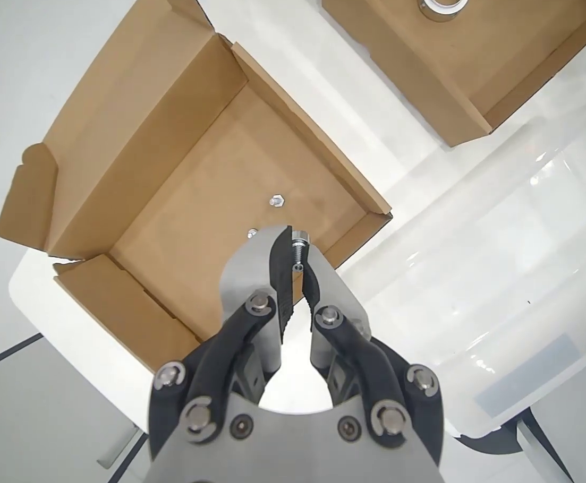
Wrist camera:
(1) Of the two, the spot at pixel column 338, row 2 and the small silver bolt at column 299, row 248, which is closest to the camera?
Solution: The small silver bolt at column 299, row 248
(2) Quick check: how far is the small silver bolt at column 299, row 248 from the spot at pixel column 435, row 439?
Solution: 8.6 cm
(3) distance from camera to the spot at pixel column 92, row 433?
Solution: 54.0 cm
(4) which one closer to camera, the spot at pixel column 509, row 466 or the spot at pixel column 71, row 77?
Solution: The spot at pixel column 71, row 77
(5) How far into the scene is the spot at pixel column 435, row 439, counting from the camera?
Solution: 6.0 cm
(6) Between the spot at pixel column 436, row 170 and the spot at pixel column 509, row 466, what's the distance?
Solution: 189.6 cm
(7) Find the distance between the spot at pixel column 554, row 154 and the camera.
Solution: 26.7 cm
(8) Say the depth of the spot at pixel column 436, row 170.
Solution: 28.4 cm
